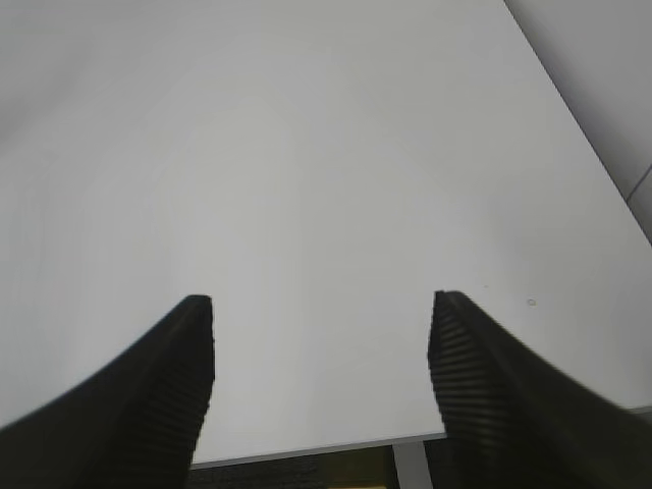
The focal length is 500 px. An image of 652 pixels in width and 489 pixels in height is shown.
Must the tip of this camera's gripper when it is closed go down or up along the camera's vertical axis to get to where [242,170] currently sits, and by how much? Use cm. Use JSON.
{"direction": "up", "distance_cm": 7.6}

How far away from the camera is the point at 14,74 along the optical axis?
532 millimetres

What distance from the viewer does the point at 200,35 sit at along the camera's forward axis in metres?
0.582

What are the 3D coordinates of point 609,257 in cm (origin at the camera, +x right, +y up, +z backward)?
(22.9, -2.6, -41.1)

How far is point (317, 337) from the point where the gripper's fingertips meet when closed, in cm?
25.0

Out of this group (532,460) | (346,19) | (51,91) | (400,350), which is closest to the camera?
(532,460)

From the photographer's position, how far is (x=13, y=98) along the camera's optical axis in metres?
0.512

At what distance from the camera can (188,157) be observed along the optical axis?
18.48 inches

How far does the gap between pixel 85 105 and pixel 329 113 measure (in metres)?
0.247

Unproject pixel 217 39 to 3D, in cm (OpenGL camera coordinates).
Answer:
(-12.8, 21.4, -57.8)

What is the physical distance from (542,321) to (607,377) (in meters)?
0.055

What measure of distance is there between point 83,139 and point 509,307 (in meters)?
0.412

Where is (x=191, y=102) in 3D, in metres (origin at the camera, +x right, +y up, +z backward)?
(-0.141, 0.126, -0.514)

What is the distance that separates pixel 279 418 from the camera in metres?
0.331

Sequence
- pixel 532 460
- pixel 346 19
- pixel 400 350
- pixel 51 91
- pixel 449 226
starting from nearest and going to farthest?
pixel 532 460 → pixel 400 350 → pixel 449 226 → pixel 51 91 → pixel 346 19

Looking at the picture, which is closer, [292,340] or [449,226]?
[292,340]

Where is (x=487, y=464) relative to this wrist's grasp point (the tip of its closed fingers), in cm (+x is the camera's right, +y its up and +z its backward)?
(2.9, -1.6, 3.3)

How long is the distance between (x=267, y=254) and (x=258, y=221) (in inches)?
1.36

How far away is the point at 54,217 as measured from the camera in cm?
42.8

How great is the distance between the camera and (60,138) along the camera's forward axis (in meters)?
0.482

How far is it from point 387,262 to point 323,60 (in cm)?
27.0

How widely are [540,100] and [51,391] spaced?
0.512 m

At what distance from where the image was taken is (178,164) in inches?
18.27

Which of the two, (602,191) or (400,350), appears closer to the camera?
(400,350)

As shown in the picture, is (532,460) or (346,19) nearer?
(532,460)

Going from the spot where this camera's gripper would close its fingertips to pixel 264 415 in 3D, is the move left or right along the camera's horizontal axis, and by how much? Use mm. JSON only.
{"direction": "left", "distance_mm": 41}

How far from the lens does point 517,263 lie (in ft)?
1.333
